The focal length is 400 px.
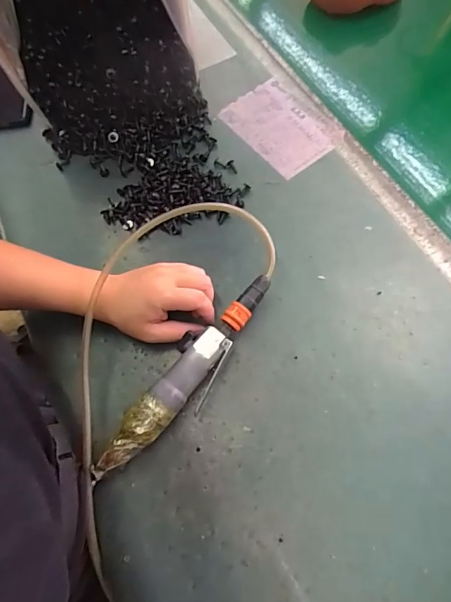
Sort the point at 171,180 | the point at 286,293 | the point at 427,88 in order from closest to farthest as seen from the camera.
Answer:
the point at 286,293 → the point at 171,180 → the point at 427,88

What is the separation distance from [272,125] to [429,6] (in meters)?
0.72

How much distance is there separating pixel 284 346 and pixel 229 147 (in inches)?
12.88

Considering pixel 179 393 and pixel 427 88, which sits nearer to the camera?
pixel 179 393

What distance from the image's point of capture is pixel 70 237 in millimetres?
581

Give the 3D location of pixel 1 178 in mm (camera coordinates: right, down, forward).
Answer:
(-347, -194, 642)

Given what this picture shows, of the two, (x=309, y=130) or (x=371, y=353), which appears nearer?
(x=371, y=353)

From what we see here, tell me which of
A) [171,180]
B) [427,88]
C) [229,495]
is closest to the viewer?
[229,495]

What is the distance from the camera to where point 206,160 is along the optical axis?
0.61 m

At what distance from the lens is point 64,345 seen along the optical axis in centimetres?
52.4

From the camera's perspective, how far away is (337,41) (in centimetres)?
83.0

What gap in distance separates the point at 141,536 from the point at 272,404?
186 millimetres

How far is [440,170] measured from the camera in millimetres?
1137

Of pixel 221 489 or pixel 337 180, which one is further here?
pixel 337 180

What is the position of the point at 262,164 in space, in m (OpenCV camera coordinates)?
(0.058, -0.208, 0.596)

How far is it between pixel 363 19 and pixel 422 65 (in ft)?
1.41

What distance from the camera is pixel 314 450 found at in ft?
1.44

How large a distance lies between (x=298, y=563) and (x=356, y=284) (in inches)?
12.31

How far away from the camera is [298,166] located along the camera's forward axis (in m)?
0.58

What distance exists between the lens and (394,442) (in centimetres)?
42.9

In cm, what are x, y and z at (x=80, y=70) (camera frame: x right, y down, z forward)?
(-21.6, -34.9, 60.4)

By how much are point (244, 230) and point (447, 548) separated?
16.61 inches

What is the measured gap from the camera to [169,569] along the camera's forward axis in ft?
1.36
